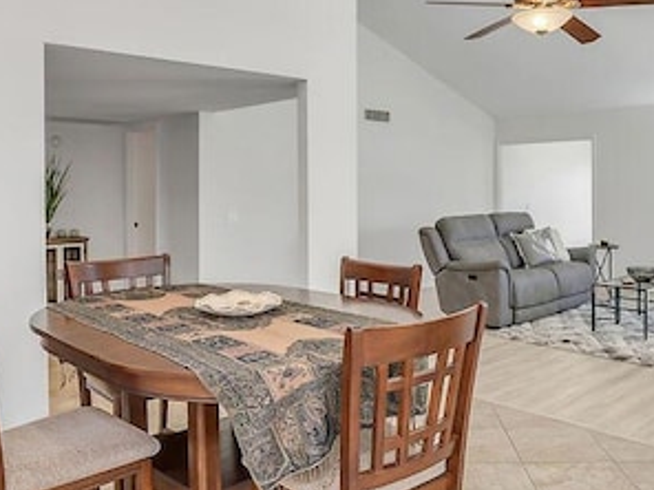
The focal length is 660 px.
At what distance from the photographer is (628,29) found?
19.3 feet

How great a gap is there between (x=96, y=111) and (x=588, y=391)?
4.50 metres

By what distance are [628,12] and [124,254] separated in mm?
5292

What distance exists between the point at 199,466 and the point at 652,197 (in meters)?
7.03

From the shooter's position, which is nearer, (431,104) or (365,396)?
(365,396)

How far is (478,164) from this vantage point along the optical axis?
868cm

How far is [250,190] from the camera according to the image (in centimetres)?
633

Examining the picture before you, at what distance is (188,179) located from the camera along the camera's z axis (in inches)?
239

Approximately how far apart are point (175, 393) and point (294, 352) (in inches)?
13.7

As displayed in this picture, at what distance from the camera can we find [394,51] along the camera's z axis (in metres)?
7.68

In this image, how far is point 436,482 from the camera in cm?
173

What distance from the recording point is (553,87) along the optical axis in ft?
24.5

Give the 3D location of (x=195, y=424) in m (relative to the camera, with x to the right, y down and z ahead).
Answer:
(-0.34, 0.48, 1.86)

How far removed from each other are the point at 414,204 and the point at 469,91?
66.0 inches

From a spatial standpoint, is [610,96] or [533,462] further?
[610,96]

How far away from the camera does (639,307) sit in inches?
232

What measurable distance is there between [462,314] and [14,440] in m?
1.26

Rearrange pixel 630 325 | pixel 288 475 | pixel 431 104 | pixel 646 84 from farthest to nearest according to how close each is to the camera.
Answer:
pixel 431 104 → pixel 646 84 → pixel 630 325 → pixel 288 475

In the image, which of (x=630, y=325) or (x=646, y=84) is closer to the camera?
(x=630, y=325)

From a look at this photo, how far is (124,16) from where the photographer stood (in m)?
3.37

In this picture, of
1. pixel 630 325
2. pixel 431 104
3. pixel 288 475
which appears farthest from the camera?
pixel 431 104

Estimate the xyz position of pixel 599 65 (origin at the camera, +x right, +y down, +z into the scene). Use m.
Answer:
(2.93, -1.93, 6.65)

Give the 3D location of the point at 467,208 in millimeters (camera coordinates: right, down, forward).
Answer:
(1898, -498, 8625)
